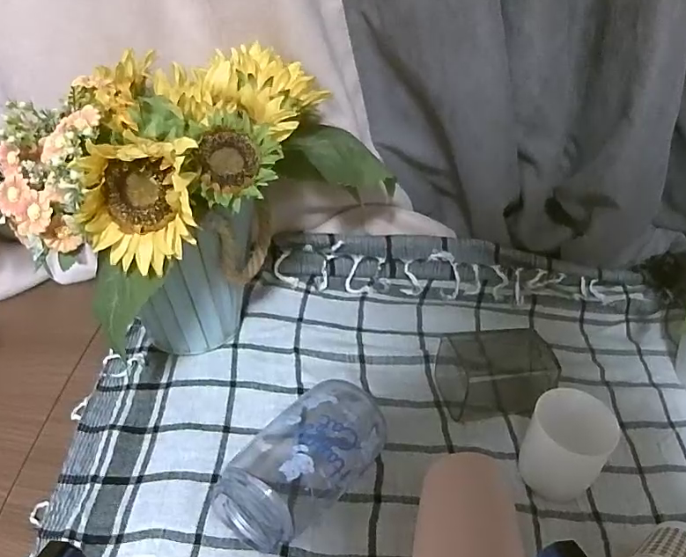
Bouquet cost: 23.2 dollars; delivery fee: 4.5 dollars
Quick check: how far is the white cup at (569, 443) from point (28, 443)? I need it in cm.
43.8 centimeters
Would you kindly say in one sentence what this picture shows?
It shows several cup-like containers and a bucket of sunflowers arranged on a checked cloth.
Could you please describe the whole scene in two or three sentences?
A white cloth with dark checked lines and a fringed edge is spread over a surface, with curtains or draped fabric behind it. A blue-grey bucket of sunflowers stands on the left, next to some smaller peach-coloured flowers. Towards the front are a clear container with blue lettering, a dark see-through container, a white cup and a pinkish cylindrical object.
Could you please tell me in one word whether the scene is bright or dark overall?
Bright
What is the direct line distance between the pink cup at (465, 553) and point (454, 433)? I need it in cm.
16.5 centimeters
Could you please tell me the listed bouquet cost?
23.2 dollars
